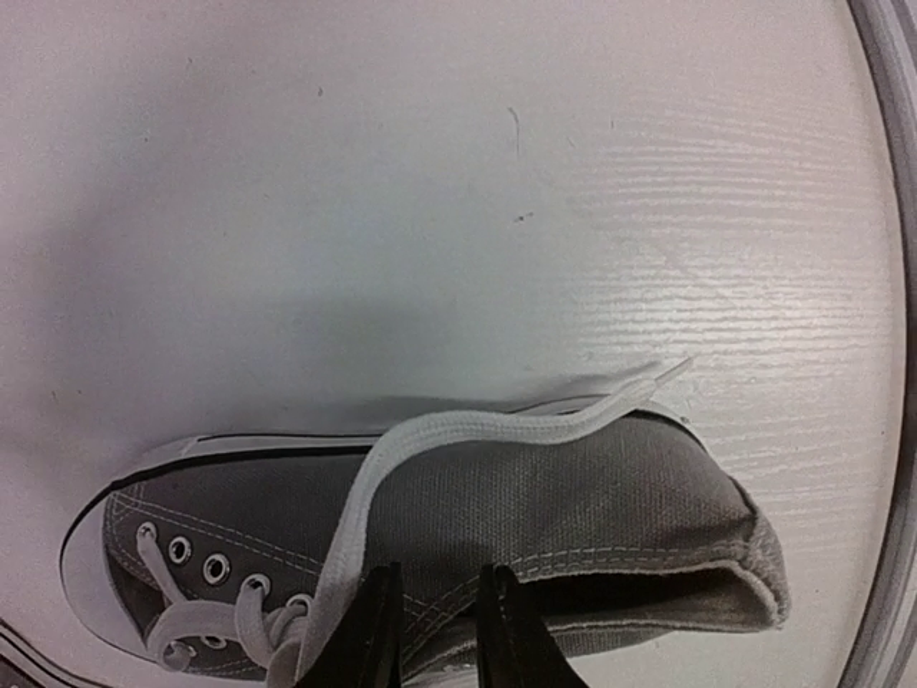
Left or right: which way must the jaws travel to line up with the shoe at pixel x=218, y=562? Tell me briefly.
Left!
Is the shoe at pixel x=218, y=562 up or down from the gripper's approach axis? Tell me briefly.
It's down.
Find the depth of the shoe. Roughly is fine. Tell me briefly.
About 12cm from the camera.
